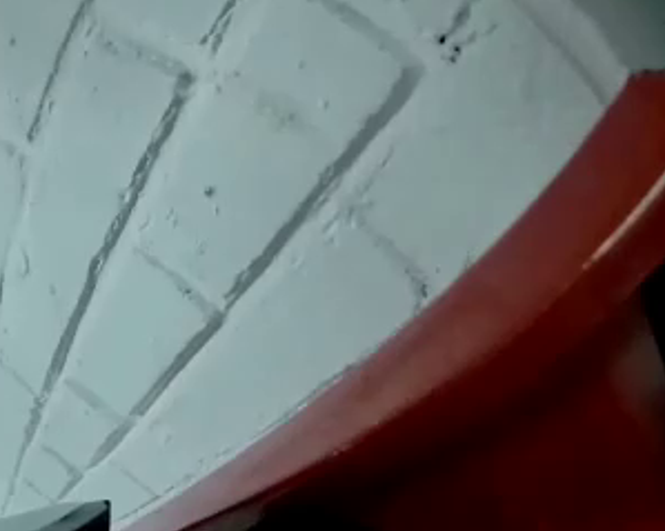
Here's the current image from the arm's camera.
Hey, which is nearer the camera, pixel (x=74, y=307) or the brick wall at (x=141, y=121)? Answer in a sentence.
Of pixel (x=74, y=307) and the brick wall at (x=141, y=121), the shallower in depth is the brick wall at (x=141, y=121).
Range to pixel (x=5, y=292)? Tell me briefly.
In camera coordinates, pixel (x=5, y=292) has a depth of 14.5 centimeters.
Depth reading at pixel (x=92, y=216)? Tell me briefly.
The range from the camera to pixel (x=92, y=216) is 13.2 centimeters.
